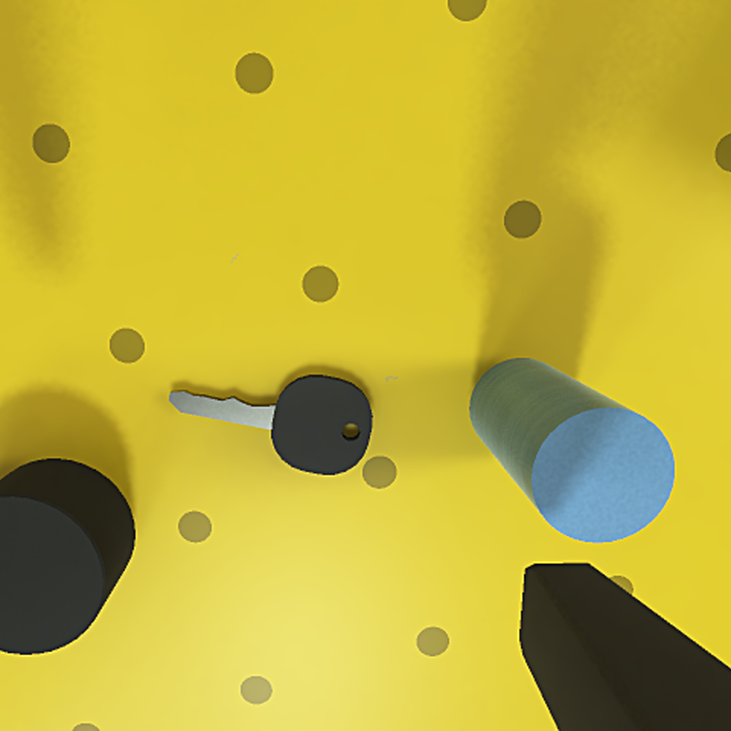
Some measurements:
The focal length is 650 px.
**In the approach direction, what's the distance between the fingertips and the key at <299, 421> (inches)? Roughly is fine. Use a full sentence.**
In the pointing direction, the distance still to close between the jaws and the key at <299, 421> is 2 in.

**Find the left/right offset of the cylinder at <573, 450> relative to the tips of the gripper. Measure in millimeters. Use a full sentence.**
With respect to the gripper tips, the lateral displacement of the cylinder at <573, 450> is 52 mm to the right.

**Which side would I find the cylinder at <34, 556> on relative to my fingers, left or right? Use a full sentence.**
Relative to the end effector, the cylinder at <34, 556> falls on the left.

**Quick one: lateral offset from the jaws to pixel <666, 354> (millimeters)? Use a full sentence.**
Measured sideways from the fingers, the position of pixel <666, 354> is 90 mm to the right.

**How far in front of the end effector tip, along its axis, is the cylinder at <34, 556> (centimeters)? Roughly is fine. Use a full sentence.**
The remaining forward travel before the fingers are even with the cylinder at <34, 556> is 4 cm.

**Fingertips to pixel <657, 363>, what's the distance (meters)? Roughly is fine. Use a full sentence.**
The straight-line distance between the gripper tips and pixel <657, 363> is 0.11 m.

